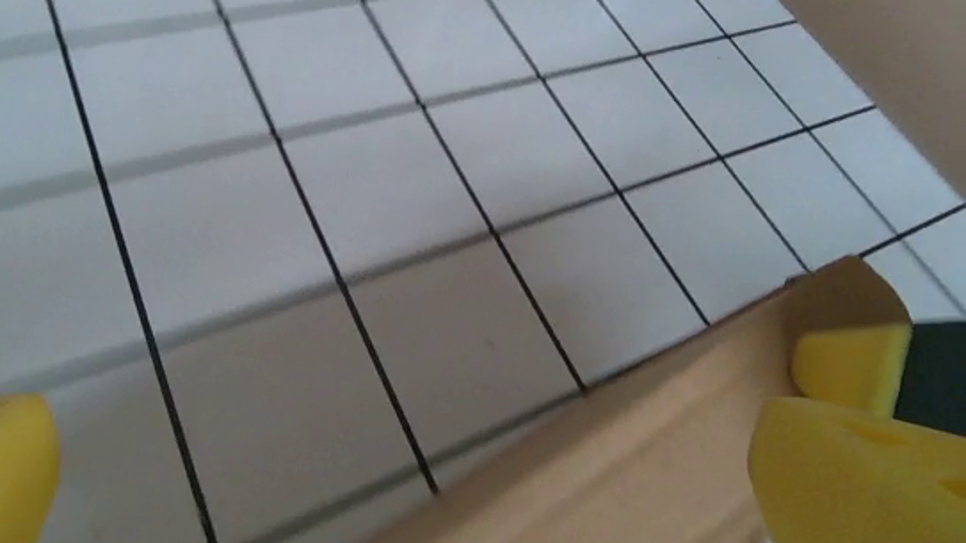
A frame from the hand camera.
Say how far the tool tip is from the cardboard at pixel x=623, y=499.
Answer: Approximately 11.9 cm.
